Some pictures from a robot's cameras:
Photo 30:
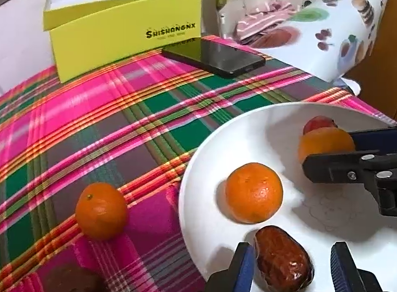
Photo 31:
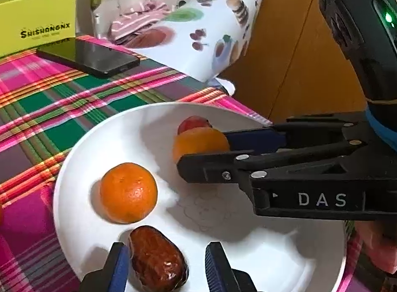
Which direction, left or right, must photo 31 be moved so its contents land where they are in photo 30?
right

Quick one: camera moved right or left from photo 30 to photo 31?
right

